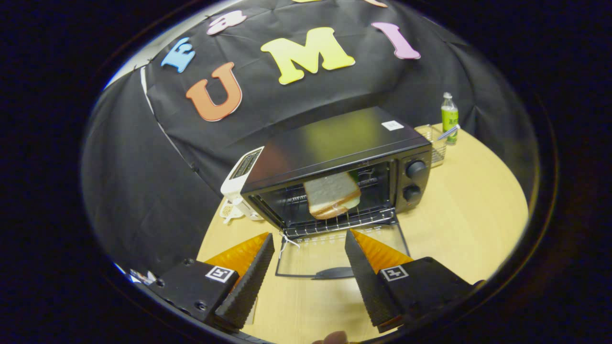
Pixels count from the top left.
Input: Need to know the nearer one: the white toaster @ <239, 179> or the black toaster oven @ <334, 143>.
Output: the black toaster oven
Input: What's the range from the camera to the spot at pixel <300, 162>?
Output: 247 mm
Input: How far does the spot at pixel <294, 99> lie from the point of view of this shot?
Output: 563 mm
